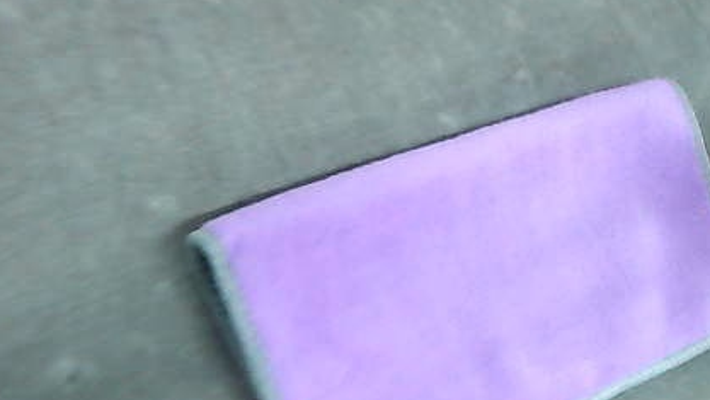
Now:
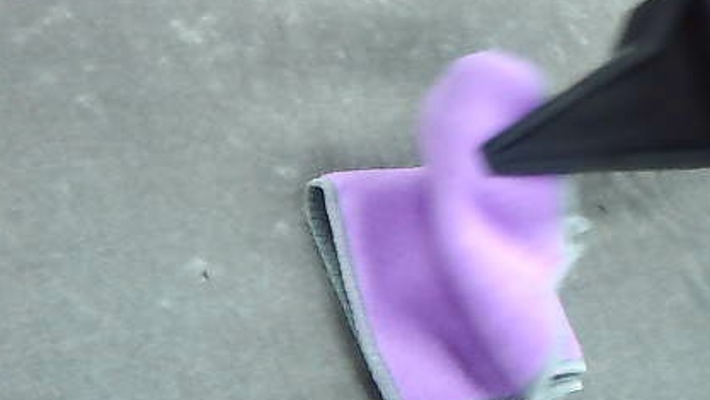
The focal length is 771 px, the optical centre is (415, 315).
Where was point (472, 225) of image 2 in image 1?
moved
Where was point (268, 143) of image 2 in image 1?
[133, 163]
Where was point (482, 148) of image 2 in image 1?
moved
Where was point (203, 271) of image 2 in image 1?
[70, 374]
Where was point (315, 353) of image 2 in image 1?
out of view
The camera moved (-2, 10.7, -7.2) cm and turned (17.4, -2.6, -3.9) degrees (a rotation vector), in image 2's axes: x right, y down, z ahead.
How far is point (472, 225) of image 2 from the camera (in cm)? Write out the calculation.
Match in image 1: it moved, so can't triangulate
Estimated depth ≈ 28.2 cm
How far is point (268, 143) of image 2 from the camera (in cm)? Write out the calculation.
Match in image 1: (133, 163)
Lens distortion: small
Without the rotation = (133, 163) rotated by (-17.4, 2.6, 3.9) degrees = (179, 383)
Disparity in y = 383 − 143 = 240 px
Pixels from centre = 383 − 315 = 68 px
Depth = (focal length × move down − pixels from centre × move ahead) / disparity = (771 × 10.7 − 68 × (-7.2)) / 240 = (8249.7 − (-489.6)) / 240 = 8739.3 / 240 = 36.4 cm
